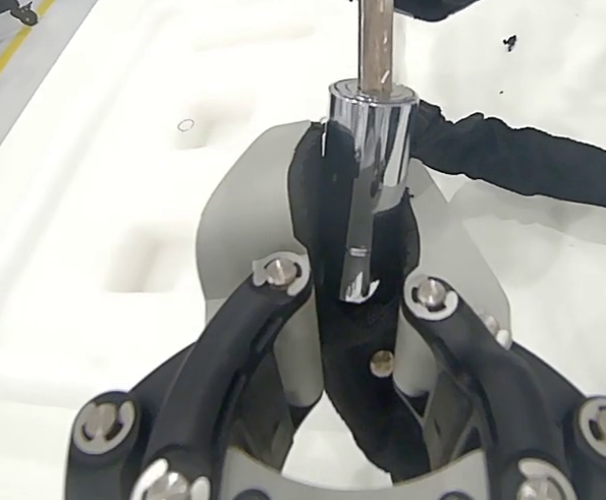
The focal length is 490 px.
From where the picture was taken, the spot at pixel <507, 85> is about 27.5 cm away.
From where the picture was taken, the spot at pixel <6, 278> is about 27.4 cm away.
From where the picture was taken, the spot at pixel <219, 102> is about 30.3 cm away.
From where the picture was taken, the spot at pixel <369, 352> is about 12.0 cm away.
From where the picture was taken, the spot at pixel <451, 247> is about 10.4 cm away.
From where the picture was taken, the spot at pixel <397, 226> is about 11.5 cm away.
